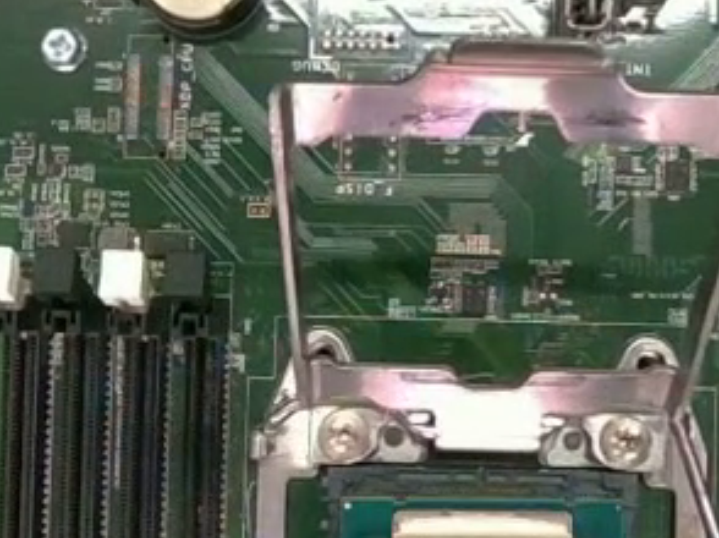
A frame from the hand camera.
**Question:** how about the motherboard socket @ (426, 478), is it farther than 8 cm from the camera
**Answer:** yes

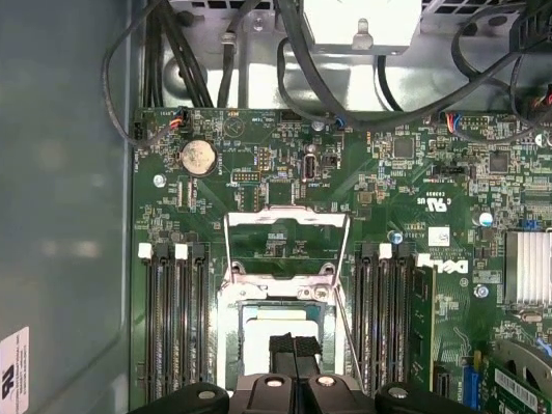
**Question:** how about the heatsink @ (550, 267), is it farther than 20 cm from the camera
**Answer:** yes

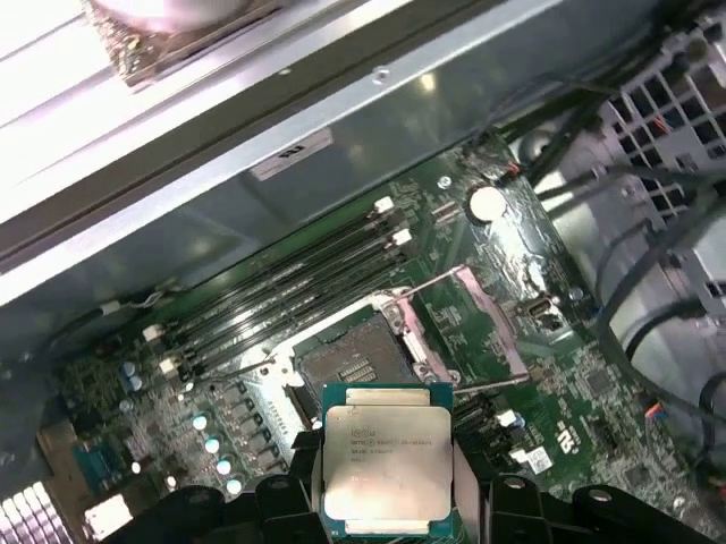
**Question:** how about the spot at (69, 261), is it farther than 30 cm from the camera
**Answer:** no

